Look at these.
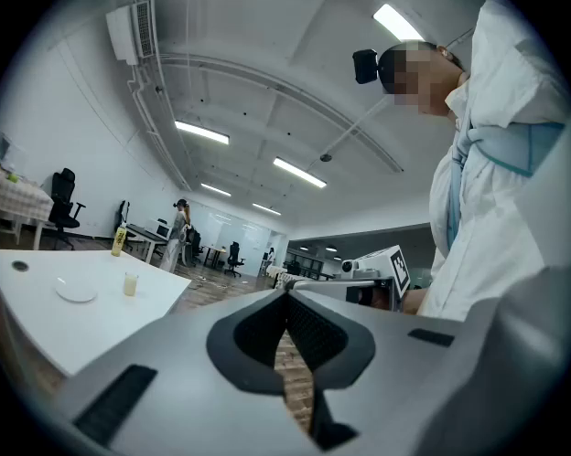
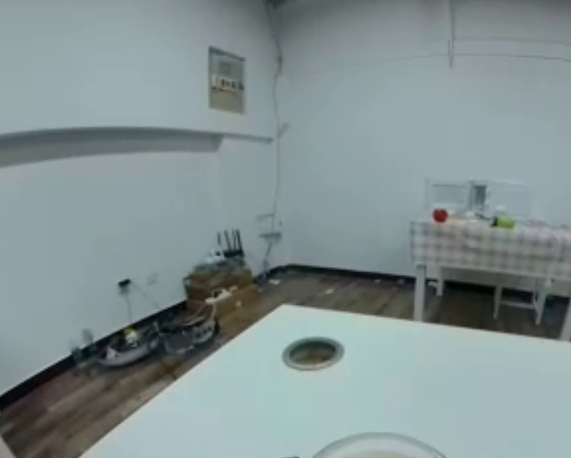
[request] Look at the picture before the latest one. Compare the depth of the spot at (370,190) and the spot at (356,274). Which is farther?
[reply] the spot at (370,190)
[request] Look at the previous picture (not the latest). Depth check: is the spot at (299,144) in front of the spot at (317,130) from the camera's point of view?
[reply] no
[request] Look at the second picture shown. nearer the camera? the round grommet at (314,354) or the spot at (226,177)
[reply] the round grommet at (314,354)
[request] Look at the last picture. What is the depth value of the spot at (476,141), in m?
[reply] 2.06 m
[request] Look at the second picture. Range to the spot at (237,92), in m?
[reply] 2.68 m
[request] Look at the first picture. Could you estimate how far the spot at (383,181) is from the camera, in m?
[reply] 2.61 m
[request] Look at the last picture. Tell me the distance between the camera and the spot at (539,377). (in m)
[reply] 0.17 m
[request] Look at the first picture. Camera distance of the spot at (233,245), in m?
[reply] 4.55 m
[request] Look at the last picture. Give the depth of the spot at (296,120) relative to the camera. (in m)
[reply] 2.96 m
